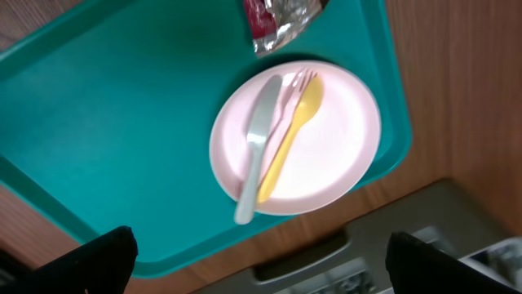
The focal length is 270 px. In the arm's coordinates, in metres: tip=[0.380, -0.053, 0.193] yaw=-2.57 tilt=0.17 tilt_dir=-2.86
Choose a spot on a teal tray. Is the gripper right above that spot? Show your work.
Teal tray: pixel (120, 78)
Where the gripper would land: (229, 87)
Gap right in the picture ≈ -0.103 m
Gap up in the picture ≈ 0.012 m
Picture right, in the arm's axes = (cos(yaw), sin(yaw)) = (cos(-2.57), sin(-2.57)) = (-0.841, -0.541)
Picture up, in the arm's axes = (-sin(yaw), cos(yaw)) = (0.541, -0.841)
Move = gap right · picture right + gap up · picture up = -0.103 · (-0.841, -0.541) + 0.012 · (0.541, -0.841) = (0.093, 0.046) m
New position = tip + move = (0.380, -0.053) + (0.093, 0.046) = (0.473, -0.007) m
Length of the move = √(0.093² + 0.046²) = 0.104 m
Lined up (within 0.02 m)? 0.104 ≥ 0.02, so no
